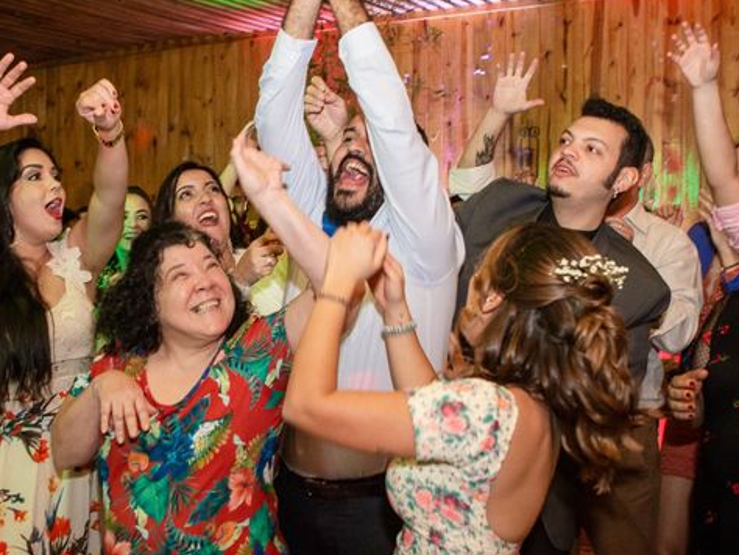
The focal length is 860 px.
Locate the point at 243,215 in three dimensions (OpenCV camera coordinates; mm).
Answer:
(-699, -343, 4788)

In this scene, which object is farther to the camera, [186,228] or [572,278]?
[186,228]

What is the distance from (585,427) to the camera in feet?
5.35

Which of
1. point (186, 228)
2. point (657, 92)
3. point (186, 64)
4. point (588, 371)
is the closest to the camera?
point (588, 371)

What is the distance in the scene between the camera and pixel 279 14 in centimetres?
654

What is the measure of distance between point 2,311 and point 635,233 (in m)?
2.07

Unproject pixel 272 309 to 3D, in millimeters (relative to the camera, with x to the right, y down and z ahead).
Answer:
(-338, 111, 2991)

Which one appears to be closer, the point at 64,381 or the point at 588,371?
the point at 588,371

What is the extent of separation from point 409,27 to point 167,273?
4.99m

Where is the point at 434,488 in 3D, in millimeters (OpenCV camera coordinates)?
(120, 393, 1618)

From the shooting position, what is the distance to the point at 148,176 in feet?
25.6

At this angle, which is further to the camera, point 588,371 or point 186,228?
point 186,228

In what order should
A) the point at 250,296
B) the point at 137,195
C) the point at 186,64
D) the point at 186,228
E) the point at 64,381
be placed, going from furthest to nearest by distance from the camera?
the point at 186,64 → the point at 137,195 → the point at 250,296 → the point at 64,381 → the point at 186,228

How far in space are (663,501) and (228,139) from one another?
5300mm

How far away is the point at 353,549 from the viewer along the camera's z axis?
6.70 ft

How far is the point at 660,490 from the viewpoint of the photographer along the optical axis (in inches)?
115

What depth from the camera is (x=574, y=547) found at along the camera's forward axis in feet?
8.72

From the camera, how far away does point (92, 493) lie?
7.83 feet

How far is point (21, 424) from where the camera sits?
7.56 ft

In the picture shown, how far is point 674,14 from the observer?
5591 mm

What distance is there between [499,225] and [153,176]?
578cm

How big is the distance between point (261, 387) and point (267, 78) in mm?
810

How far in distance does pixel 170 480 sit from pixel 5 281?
0.95 meters
